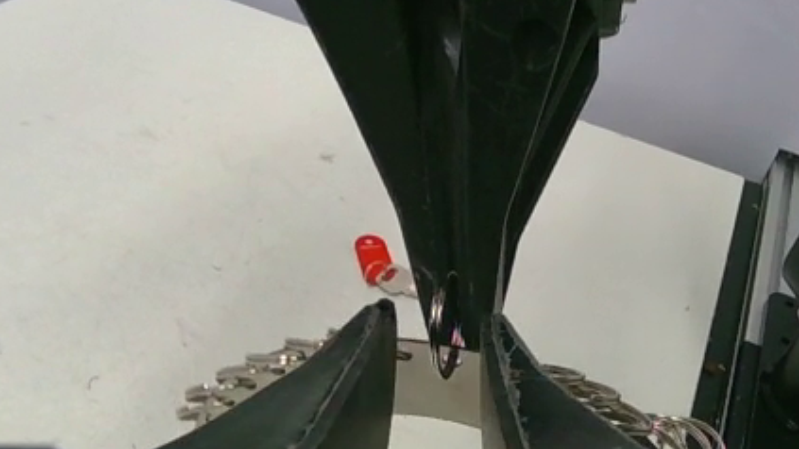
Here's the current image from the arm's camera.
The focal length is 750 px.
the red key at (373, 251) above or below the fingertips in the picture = Above
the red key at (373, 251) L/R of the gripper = Left
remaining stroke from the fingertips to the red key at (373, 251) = 24 cm
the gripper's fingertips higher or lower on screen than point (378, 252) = Lower
